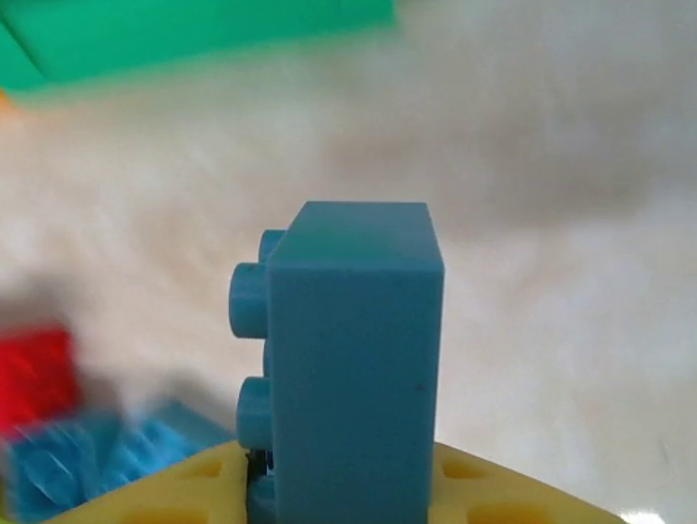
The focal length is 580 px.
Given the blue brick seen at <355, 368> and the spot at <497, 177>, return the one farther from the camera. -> the spot at <497, 177>
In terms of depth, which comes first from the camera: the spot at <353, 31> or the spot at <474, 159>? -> the spot at <353, 31>
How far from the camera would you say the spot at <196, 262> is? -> approx. 197 mm
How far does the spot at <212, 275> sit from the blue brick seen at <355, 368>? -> approx. 137 mm
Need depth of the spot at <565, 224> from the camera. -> approx. 176 mm
